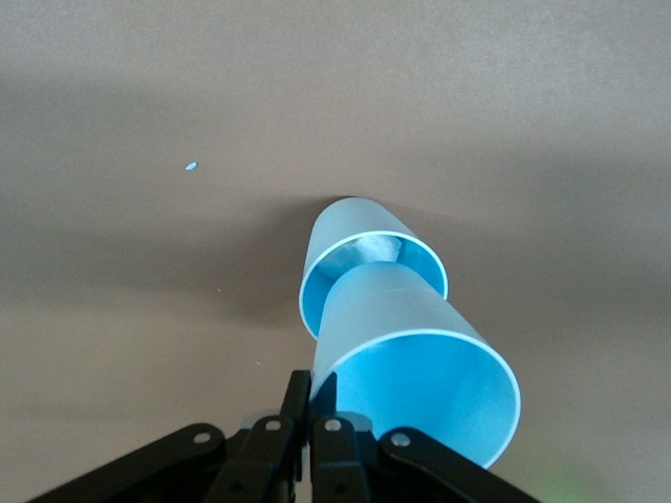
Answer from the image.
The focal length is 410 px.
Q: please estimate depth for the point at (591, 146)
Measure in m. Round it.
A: 0.27 m
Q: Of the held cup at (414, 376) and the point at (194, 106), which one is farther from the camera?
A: The point at (194, 106)
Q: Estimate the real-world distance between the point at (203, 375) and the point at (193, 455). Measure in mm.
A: 228 mm
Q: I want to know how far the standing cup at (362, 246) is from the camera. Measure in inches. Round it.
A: 10 in
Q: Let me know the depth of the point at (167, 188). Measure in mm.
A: 256 mm
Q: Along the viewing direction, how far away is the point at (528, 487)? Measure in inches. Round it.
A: 16 in
